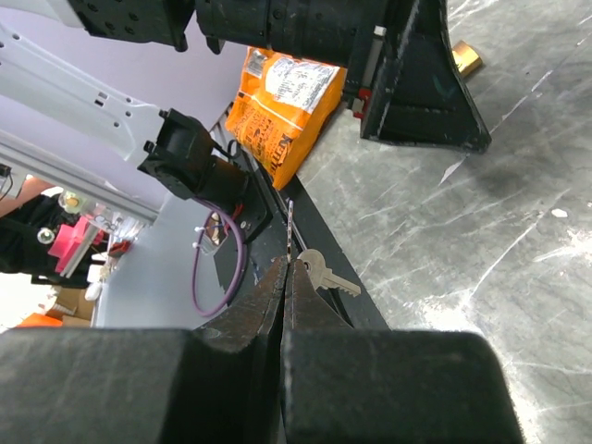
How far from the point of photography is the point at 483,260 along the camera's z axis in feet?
0.789

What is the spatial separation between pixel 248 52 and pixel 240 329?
0.605m

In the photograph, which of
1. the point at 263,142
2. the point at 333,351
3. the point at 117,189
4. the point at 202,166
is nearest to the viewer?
the point at 333,351

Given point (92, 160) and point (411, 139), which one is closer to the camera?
point (411, 139)

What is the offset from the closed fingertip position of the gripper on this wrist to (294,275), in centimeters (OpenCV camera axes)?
(0.3, 0.0, -3.0)

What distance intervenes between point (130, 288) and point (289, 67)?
528 mm

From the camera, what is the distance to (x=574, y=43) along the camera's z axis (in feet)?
0.845

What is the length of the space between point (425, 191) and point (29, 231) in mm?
1402

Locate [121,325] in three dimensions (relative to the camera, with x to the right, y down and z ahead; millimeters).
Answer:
(-340, 197, 677)

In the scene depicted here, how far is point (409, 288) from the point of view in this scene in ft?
0.893

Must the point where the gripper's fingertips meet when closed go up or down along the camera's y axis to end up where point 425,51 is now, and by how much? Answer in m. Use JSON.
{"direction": "up", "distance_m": 0.112}

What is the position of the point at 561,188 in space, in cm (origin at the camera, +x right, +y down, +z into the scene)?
(16.0, -2.0, 22.3)

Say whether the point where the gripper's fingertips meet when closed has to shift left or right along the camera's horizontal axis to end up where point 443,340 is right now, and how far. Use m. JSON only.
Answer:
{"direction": "right", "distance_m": 0.018}

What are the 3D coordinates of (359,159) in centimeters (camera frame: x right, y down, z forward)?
(5.9, -6.3, 37.9)

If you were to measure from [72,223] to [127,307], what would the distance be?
825 mm

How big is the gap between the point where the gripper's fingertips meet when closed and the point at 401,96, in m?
0.131

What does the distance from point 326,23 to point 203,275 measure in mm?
392

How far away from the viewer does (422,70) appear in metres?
0.208

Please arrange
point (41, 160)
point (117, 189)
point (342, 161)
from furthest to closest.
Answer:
point (117, 189) → point (41, 160) → point (342, 161)

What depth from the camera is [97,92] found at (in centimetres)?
38.4

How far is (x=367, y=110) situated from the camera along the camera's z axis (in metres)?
0.219

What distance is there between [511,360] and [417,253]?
9.8cm

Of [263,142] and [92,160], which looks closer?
[263,142]

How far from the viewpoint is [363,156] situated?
377 mm

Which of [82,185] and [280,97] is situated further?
[82,185]

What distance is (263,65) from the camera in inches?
23.03

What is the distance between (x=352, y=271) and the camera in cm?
32.3
